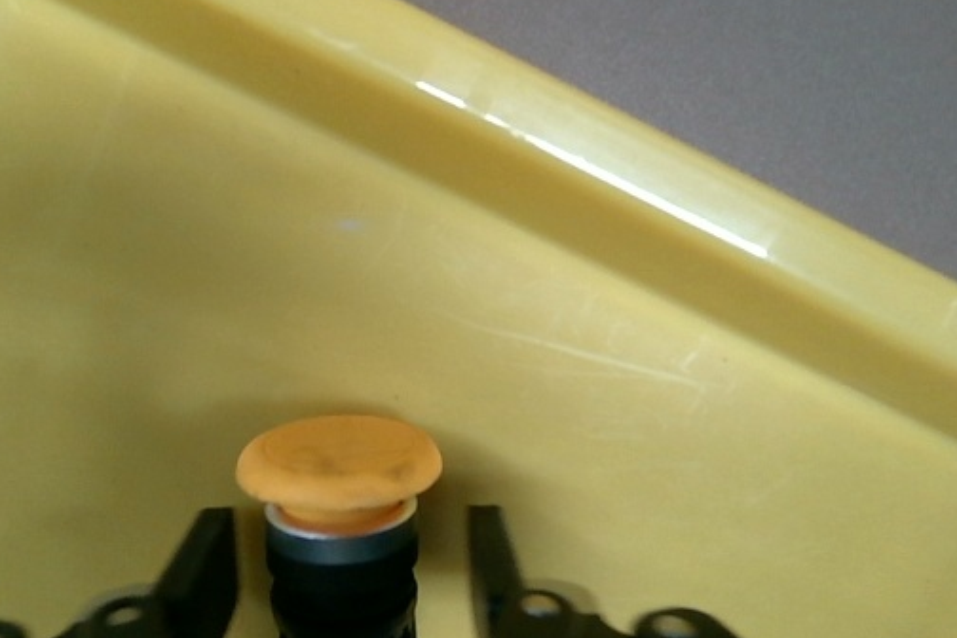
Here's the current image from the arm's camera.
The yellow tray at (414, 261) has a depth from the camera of 15.3 centimeters.
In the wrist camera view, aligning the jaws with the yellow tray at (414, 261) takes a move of 1.4 centimeters right and 6.5 centimeters up.
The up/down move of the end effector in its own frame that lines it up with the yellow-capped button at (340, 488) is 2.8 centimeters up.
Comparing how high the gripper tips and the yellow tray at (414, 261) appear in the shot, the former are lower.
